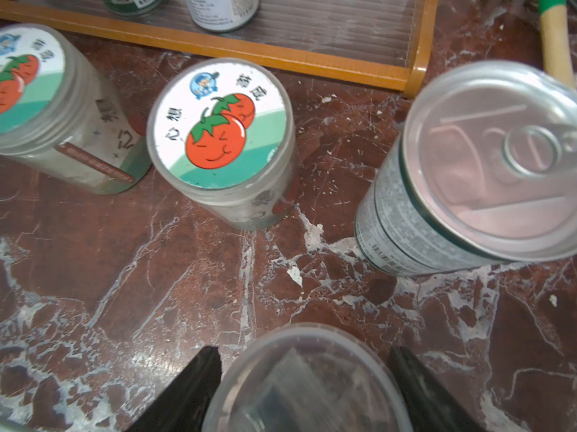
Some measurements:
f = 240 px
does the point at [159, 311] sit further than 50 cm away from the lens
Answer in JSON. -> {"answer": false}
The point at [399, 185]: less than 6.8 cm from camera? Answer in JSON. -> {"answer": false}
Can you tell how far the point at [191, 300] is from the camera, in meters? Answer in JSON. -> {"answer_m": 0.203}
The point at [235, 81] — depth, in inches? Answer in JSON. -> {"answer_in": 5.8}
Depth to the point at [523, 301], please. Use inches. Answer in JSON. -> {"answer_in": 6.9}
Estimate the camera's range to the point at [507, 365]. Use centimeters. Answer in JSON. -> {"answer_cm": 16.7}
